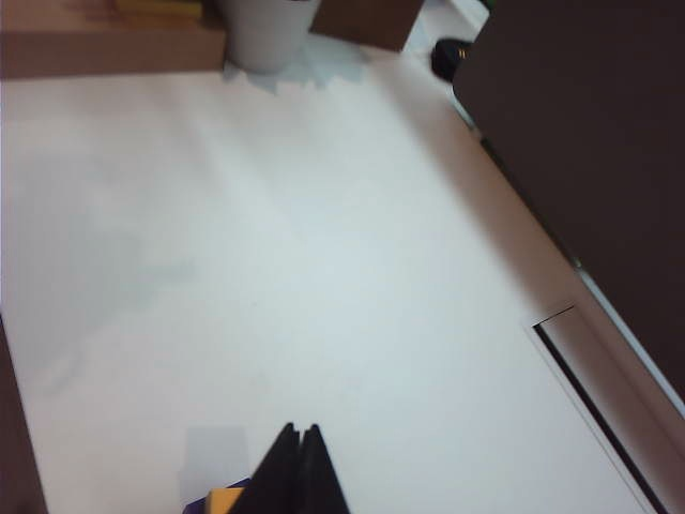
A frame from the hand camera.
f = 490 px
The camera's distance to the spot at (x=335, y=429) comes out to 492 mm.
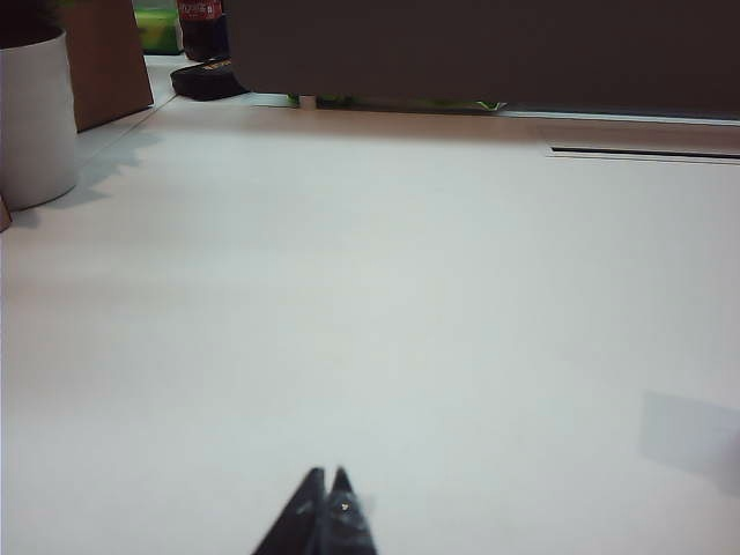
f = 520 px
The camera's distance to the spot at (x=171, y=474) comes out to 252 mm.
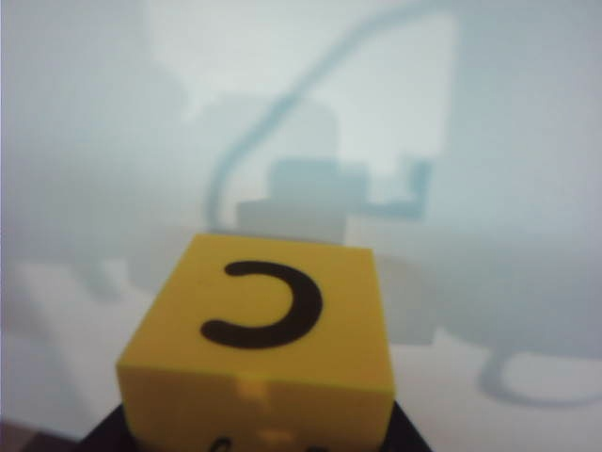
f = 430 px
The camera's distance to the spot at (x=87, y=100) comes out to 126 mm.
